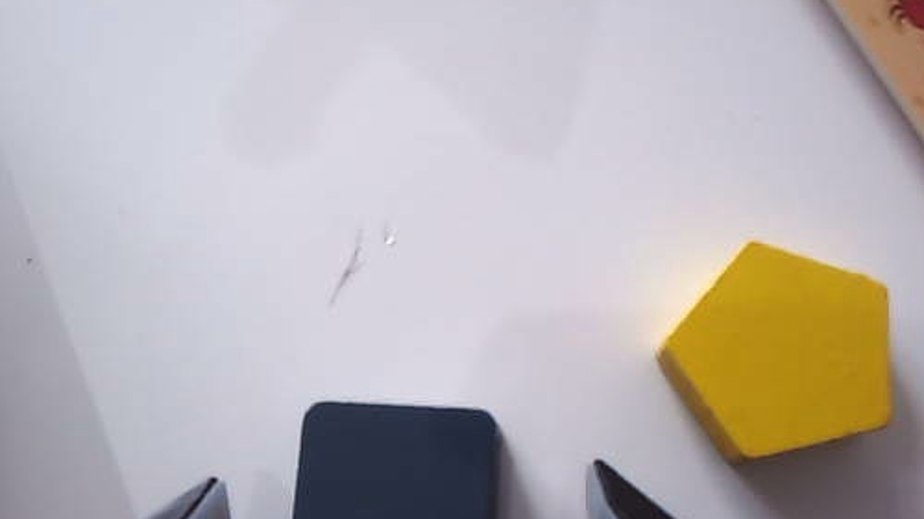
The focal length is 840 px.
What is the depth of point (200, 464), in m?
0.163
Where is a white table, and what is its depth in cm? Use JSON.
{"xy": [407, 124], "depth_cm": 17.1}
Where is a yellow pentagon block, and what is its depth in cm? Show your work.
Location: (782, 351)
Opposite edges: (754, 243), (800, 447)
Span in the image = √((800 − 754)² + (447 − 243)²) = 209 px
Physical span ≈ 3.4 cm
Depth = focal length × physical span / span in the image = 840 × 3.4 / 209 = 13.7 cm
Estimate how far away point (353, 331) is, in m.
0.164
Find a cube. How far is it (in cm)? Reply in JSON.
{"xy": [392, 506], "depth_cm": 14.0}
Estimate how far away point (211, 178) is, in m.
0.173
